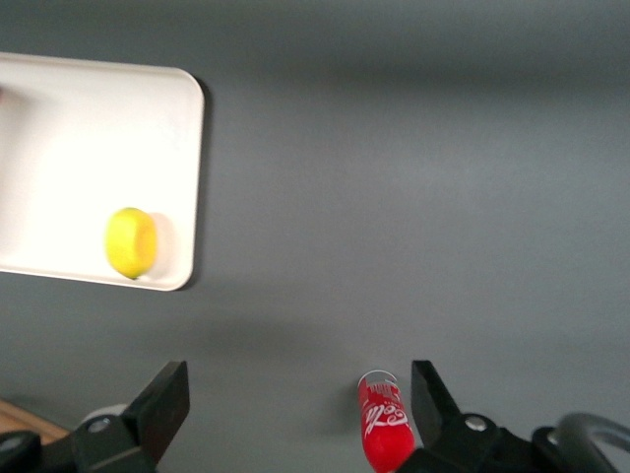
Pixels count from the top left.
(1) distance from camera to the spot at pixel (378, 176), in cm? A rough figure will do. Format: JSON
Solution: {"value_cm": 45}
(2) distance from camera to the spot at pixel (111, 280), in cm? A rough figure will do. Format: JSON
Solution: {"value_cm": 48}
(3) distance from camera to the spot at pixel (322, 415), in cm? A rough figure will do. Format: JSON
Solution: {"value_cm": 48}
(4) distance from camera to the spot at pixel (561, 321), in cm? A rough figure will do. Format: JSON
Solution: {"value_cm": 46}
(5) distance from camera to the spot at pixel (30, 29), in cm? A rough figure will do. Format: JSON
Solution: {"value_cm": 46}
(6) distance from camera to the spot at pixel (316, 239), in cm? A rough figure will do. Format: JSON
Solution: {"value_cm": 46}
